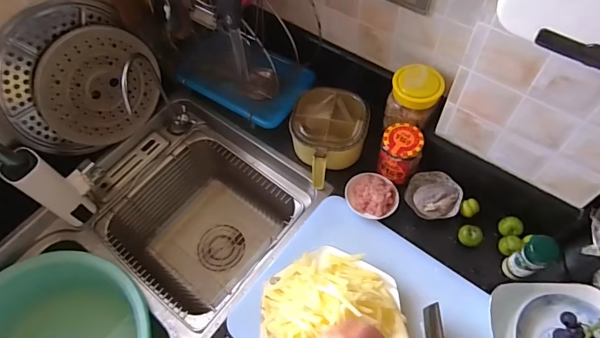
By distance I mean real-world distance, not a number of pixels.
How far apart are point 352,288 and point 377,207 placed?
172mm

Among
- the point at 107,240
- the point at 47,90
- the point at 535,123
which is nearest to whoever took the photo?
the point at 535,123

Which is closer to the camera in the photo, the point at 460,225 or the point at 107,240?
the point at 460,225

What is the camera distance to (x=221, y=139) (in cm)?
87.9

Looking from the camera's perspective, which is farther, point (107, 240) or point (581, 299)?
point (107, 240)

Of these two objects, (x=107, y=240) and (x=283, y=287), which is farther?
(x=107, y=240)

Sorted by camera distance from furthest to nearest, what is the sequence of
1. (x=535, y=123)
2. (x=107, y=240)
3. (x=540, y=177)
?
(x=107, y=240) > (x=540, y=177) > (x=535, y=123)

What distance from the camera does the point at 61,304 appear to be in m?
0.846

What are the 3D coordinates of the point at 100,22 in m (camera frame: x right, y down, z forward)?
(-0.362, -0.266, 0.734)

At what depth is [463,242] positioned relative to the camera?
0.680 m

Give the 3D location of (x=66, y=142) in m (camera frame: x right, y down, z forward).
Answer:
(-0.446, -0.051, 0.773)

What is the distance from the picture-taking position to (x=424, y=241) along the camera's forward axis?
693 mm

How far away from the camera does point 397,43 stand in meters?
0.707

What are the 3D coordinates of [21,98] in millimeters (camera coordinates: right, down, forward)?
(-468, -119, 681)

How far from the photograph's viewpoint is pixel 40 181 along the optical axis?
668 mm

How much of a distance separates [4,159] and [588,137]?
31.87 inches

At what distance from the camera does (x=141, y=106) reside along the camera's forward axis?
0.834 m

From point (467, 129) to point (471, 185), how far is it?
11.5 cm

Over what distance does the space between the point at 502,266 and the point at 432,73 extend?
33.7 centimetres

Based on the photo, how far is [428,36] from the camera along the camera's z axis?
0.663m

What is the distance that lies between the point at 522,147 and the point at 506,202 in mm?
141

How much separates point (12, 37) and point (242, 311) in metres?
0.562

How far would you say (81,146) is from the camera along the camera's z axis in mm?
811
